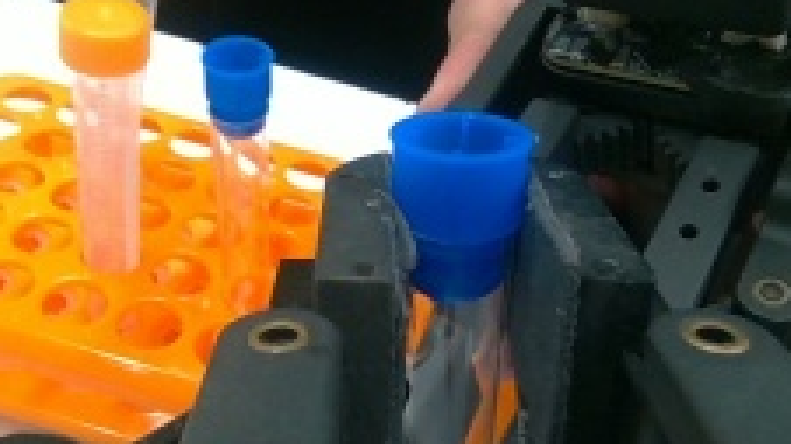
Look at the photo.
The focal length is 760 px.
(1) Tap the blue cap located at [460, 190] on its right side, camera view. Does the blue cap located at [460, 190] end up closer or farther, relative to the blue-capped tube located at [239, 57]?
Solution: Closer.
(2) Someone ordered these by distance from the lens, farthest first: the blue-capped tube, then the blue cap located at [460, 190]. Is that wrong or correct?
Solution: Correct.
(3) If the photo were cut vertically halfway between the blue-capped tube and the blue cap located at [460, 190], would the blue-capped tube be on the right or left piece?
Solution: Left.
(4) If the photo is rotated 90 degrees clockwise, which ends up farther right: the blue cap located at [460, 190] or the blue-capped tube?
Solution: The blue-capped tube.
